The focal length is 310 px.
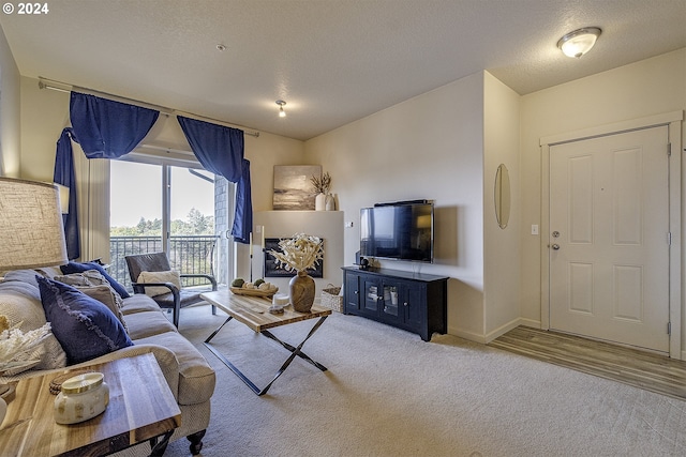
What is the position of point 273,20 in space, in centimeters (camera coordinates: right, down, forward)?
(-52, -156, 235)

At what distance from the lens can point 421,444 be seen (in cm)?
167

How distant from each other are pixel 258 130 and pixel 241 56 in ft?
7.03

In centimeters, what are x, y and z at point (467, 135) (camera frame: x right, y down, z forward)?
(128, -95, 320)

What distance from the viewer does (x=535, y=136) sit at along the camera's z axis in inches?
140

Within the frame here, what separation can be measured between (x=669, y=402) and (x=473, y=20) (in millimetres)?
2934

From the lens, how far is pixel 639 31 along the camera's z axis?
2.46 meters

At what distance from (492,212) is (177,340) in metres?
2.99

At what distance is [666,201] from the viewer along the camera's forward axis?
9.07 ft

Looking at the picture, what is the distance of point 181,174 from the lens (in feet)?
14.7

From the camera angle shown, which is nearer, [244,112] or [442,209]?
[442,209]

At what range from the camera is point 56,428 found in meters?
0.84

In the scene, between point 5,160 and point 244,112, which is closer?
point 5,160

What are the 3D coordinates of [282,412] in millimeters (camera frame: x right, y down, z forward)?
(-379, 1154, 1954)

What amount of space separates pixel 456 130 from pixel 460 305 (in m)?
1.85

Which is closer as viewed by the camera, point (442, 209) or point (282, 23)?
point (282, 23)

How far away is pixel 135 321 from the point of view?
7.45 feet

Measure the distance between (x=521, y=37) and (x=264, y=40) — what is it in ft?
6.92

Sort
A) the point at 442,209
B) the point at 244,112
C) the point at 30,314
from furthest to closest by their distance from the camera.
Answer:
the point at 244,112, the point at 442,209, the point at 30,314

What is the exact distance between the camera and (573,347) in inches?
117

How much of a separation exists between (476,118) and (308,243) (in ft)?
6.97

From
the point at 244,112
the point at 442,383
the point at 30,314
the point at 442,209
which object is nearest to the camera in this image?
the point at 30,314

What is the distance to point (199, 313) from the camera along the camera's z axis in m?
4.14
